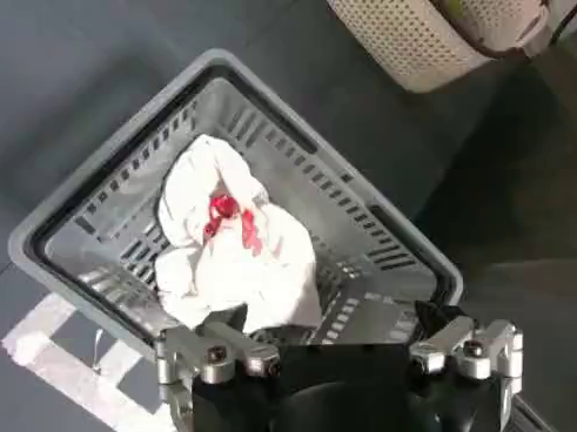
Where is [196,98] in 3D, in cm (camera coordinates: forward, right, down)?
(48.0, -11.0, -14.4)

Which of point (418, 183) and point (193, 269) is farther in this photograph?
point (418, 183)

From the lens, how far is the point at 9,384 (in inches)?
21.61

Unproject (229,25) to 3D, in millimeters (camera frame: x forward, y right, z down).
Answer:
(749, -111, -365)

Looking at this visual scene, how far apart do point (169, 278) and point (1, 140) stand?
31.7 cm

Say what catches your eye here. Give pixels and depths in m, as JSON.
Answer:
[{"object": "grey basket", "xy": [118, 153], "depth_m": 0.420}]

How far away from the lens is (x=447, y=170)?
86.1 centimetres

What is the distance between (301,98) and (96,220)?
0.46 m

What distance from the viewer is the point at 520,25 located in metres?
0.74

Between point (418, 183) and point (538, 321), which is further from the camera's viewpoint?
point (418, 183)

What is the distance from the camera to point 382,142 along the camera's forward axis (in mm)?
824

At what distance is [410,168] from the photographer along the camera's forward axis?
83.6 cm

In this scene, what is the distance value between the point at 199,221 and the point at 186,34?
354mm

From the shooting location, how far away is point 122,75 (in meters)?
0.67

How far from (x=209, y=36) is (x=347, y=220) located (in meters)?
0.44

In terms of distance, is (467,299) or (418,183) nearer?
(467,299)

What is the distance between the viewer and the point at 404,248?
533 millimetres

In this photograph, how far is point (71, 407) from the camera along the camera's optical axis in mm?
562
